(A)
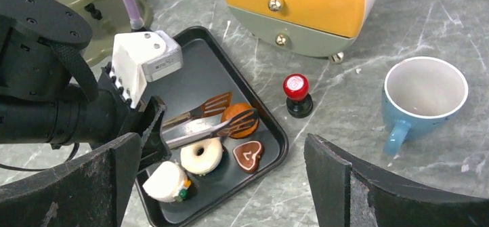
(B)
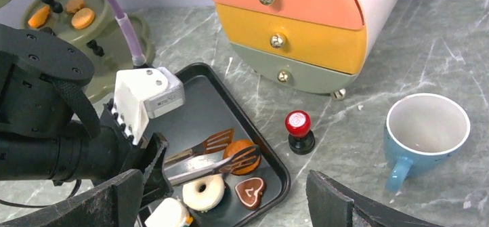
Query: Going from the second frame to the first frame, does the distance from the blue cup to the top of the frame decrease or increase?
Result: decrease
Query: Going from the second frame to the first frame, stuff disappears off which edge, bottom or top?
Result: top
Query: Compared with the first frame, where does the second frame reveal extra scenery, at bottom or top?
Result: top
